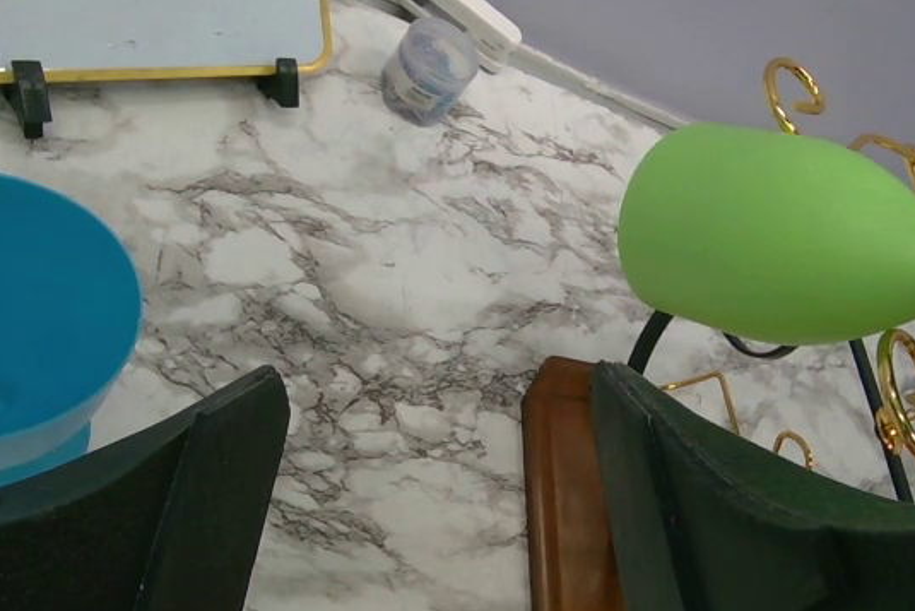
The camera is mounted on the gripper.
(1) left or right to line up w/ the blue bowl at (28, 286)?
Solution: Left.
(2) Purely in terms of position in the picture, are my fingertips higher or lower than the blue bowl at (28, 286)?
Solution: Lower.
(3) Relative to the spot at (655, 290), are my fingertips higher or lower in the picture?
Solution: Lower.
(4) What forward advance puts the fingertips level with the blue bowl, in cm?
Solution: 7.4cm.
